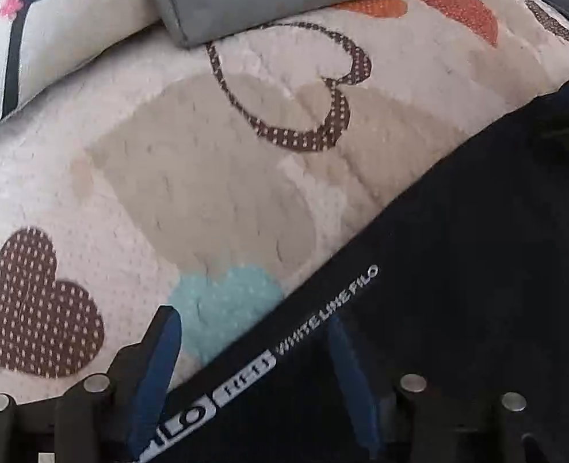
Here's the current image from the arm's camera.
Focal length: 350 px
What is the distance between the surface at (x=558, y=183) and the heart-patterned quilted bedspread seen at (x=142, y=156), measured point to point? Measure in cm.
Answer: approx. 23.0cm
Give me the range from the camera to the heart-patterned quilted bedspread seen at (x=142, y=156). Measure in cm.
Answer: approx. 17.2cm
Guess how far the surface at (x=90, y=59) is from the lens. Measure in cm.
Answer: approx. 18.4cm
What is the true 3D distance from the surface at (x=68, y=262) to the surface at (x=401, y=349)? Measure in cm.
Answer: approx. 15.3cm
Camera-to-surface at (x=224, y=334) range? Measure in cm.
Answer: approx. 14.1cm
